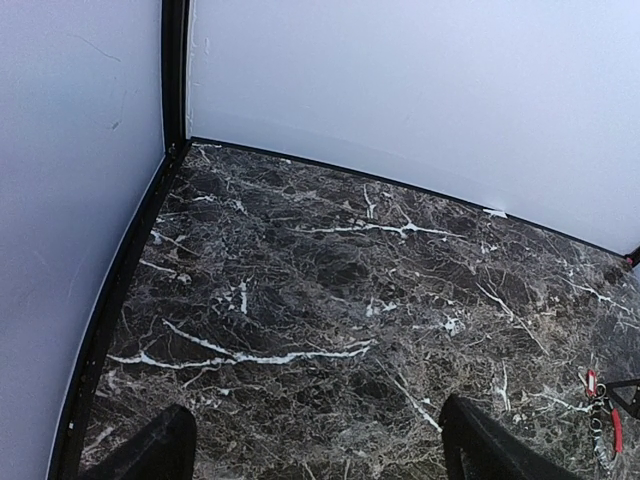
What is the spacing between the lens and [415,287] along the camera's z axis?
0.437 m

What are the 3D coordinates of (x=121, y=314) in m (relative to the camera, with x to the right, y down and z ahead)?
(-0.203, 0.078, 0.322)

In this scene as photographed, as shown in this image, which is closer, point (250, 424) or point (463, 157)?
point (250, 424)

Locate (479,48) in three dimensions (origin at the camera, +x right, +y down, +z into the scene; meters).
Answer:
(0.230, -0.265, 0.382)

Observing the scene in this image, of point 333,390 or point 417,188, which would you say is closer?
point 333,390

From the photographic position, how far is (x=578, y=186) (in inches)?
21.29

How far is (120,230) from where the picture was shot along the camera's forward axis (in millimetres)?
401

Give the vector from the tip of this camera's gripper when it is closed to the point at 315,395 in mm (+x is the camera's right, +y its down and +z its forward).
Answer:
(1, 102, 232)

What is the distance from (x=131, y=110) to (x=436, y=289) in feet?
1.507

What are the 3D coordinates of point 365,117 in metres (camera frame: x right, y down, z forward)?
(0.081, -0.187, 0.492)

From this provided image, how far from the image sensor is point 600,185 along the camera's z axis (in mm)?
530

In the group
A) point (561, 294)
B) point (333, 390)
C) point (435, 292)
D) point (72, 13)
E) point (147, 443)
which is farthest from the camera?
point (561, 294)

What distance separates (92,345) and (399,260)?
394 millimetres

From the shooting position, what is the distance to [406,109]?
0.474 m

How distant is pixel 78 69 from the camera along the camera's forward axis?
226 mm

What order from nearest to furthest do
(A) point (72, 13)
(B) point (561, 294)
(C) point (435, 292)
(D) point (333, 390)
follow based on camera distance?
(A) point (72, 13), (D) point (333, 390), (C) point (435, 292), (B) point (561, 294)

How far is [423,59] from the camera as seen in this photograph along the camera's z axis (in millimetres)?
409

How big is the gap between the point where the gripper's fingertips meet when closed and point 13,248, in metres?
0.254

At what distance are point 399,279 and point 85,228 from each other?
382mm

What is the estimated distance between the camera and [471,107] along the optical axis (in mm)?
457

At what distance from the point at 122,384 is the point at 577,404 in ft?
2.001

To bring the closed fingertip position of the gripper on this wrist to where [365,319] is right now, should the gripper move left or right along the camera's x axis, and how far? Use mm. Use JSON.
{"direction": "right", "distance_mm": 60}

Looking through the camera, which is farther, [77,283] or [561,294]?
[561,294]

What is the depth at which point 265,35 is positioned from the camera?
400mm

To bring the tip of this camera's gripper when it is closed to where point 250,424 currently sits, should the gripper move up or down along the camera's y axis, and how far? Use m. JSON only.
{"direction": "down", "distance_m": 0.120}

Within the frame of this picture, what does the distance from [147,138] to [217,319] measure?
280 millimetres

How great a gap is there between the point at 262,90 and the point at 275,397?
40.6cm
